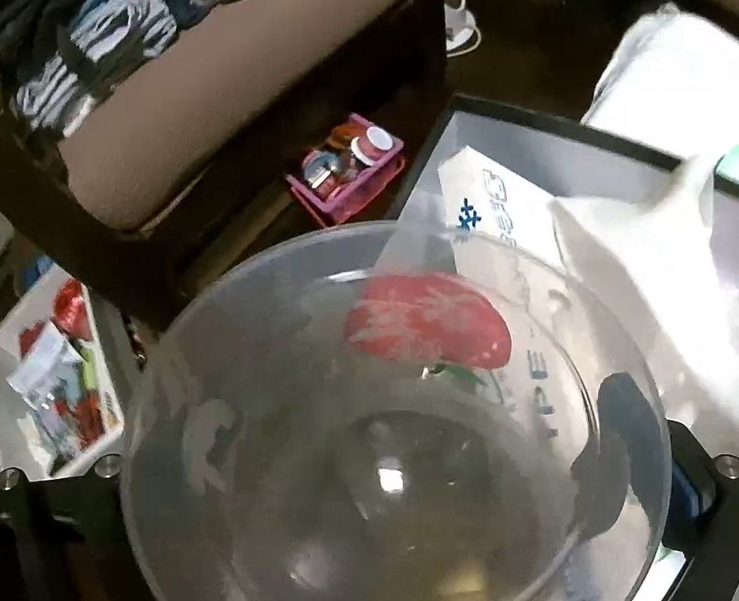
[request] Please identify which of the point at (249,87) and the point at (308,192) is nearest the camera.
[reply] the point at (249,87)
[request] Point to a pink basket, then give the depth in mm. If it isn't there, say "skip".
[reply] (346,165), 770 mm
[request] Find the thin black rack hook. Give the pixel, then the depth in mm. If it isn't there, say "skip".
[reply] skip
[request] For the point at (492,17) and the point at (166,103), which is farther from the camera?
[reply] the point at (492,17)
